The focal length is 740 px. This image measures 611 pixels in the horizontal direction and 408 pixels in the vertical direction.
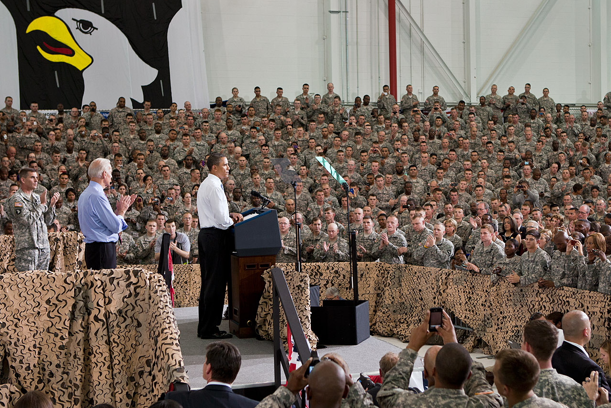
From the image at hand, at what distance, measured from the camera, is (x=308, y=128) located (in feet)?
53.6

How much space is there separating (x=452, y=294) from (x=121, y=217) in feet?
14.4

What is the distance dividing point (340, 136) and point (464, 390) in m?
12.6

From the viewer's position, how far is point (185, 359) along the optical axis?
224 inches

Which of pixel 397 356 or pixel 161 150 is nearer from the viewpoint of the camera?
pixel 397 356

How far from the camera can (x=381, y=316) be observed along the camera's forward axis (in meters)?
9.68

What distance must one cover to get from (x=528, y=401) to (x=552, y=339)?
48 centimetres

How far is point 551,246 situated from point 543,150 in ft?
26.6

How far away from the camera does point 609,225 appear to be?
8.92 meters

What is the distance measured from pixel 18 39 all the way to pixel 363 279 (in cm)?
1082

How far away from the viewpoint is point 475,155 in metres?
14.9

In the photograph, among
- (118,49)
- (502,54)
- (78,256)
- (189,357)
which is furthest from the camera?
(502,54)

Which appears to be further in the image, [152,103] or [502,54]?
[502,54]

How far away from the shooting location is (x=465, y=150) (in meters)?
15.5

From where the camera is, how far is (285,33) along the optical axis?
19.6 meters

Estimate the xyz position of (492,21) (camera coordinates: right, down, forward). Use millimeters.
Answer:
(5265, -5112, 20635)

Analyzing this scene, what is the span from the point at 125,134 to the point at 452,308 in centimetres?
859

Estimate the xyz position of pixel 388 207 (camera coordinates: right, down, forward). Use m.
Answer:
(1.47, 0.06, 13.10)

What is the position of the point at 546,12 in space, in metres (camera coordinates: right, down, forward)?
(6.89, -5.48, 20.89)

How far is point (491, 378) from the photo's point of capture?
4.24 m

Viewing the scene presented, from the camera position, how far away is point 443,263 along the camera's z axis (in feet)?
32.1

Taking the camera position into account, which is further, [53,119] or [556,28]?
[556,28]

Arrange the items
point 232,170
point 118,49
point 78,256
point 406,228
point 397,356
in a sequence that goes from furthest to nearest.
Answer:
1. point 118,49
2. point 232,170
3. point 406,228
4. point 78,256
5. point 397,356
